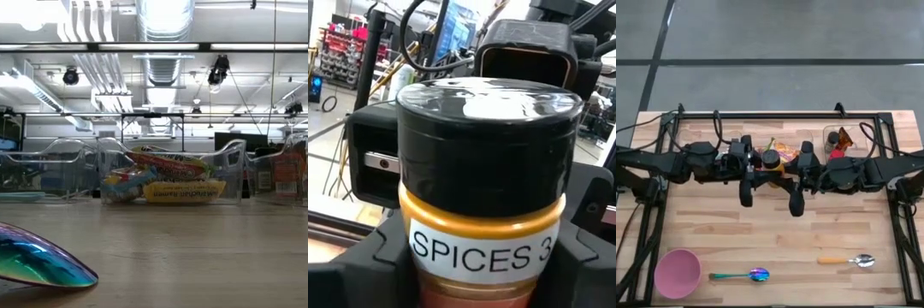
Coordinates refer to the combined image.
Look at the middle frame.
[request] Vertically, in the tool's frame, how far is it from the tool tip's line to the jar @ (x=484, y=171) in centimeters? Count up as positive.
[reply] +3
